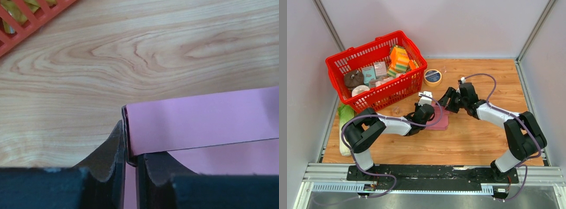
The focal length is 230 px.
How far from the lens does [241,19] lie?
199 millimetres

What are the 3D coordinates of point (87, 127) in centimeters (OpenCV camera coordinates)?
(-4.4, 1.9, 19.0)

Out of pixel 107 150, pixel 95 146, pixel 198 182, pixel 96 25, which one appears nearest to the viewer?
pixel 198 182

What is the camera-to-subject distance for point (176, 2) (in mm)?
207

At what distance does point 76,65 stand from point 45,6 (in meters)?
0.054

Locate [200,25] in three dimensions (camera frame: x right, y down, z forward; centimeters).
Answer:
(5.4, -6.9, 20.1)

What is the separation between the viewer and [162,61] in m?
0.197

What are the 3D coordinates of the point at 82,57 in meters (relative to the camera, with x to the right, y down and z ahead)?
(-0.051, -0.043, 0.204)

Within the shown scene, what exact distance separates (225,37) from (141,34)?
0.073 m

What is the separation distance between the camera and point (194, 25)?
201 millimetres

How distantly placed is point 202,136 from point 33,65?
6.83 inches

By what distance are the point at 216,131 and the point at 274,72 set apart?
12.6 centimetres

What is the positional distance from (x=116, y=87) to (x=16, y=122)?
0.094 meters

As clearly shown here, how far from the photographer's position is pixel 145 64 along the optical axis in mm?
197

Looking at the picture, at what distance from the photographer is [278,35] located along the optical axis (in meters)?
0.193

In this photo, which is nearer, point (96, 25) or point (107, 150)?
point (107, 150)

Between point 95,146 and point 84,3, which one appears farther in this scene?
point 84,3

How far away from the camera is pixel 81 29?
210 millimetres

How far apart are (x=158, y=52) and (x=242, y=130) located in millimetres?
121

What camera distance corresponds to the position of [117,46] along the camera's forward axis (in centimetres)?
20.3

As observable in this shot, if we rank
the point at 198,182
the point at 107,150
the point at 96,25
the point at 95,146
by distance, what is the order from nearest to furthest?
the point at 198,182
the point at 107,150
the point at 95,146
the point at 96,25

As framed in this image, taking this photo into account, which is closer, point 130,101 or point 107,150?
point 107,150

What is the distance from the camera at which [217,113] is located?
0.322ft
